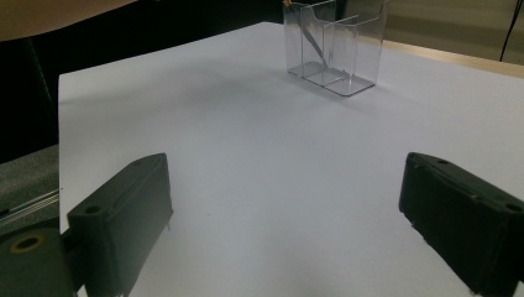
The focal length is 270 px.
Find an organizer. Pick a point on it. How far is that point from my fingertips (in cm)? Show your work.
Where the fingertips would meet: pixel (282, 163), depth ~ 11.2 cm
Organizer: pixel (334, 46), depth ~ 31.0 cm
Forward = object depth - fingertip depth = 31.0 - 11.2 = 19.8 cm
Right of the fingertips ~ 7.5 cm
Down from the fingertips ~ -12.4 cm
Total distance = sqrt(forward**2 + right**2 + down**2) = sqrt(19.8**2 + 7.5**2 + (-12.4)**2) = 24.5 cm
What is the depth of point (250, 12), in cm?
122.5
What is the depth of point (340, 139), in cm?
26.6
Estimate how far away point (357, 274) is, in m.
0.158
